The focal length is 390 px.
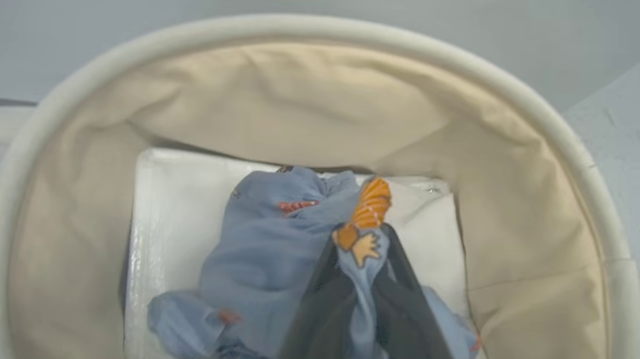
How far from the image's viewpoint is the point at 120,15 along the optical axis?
0.772 ft

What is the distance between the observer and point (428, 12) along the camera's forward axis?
20.8 centimetres

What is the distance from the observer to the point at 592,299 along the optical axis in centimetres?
18.4

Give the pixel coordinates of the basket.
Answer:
(301, 29)

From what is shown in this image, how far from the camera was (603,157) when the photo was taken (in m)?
0.55

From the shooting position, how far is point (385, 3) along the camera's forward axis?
0.21 meters

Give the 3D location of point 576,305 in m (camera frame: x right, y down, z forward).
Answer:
(0.142, 0.071, 0.194)

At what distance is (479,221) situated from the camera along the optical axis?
0.27 meters

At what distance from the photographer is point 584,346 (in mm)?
184

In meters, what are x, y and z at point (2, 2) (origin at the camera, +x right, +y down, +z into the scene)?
(-0.177, -0.099, 0.236)

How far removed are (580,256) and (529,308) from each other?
0.166 ft

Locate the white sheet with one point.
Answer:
(168, 231)

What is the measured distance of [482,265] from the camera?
26.4cm

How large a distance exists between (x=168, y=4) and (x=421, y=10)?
0.14 m

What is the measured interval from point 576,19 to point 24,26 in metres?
0.33

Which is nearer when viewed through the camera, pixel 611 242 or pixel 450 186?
pixel 611 242

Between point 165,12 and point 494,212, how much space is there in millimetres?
235
